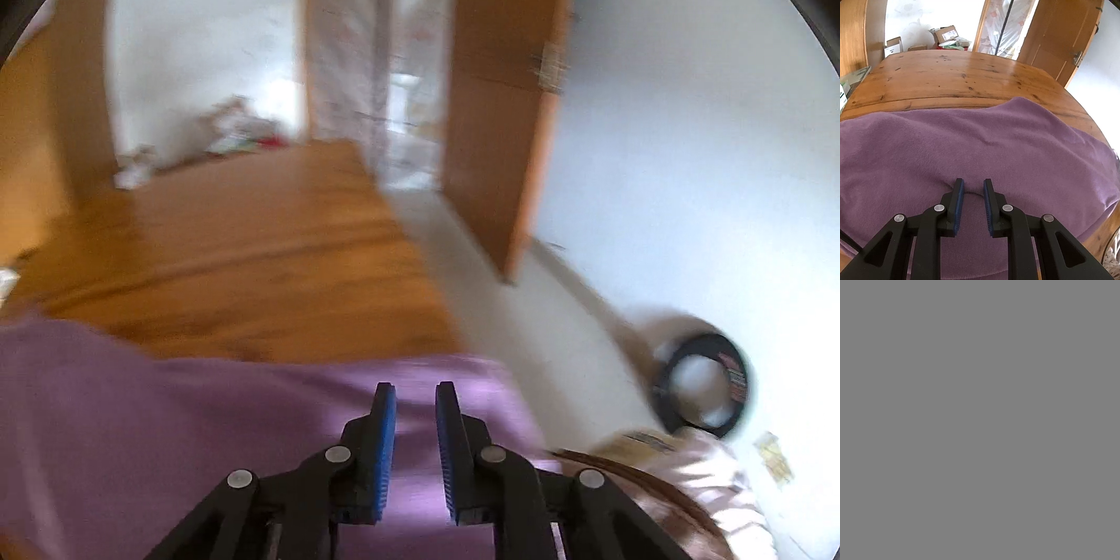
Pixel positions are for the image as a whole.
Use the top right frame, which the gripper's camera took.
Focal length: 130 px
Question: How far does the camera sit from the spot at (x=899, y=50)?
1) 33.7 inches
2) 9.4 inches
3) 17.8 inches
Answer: 1

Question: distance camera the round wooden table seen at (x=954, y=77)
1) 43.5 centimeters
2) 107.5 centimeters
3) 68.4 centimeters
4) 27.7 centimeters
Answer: 4

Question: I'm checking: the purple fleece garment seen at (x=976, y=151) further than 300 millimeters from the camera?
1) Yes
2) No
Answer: 2

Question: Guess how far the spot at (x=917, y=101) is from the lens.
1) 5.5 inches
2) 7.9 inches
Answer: 2

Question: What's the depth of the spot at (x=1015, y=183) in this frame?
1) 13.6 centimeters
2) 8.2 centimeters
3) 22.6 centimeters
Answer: 1

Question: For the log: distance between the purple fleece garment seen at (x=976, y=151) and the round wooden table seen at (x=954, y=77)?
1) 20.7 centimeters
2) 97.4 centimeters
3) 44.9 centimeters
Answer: 1

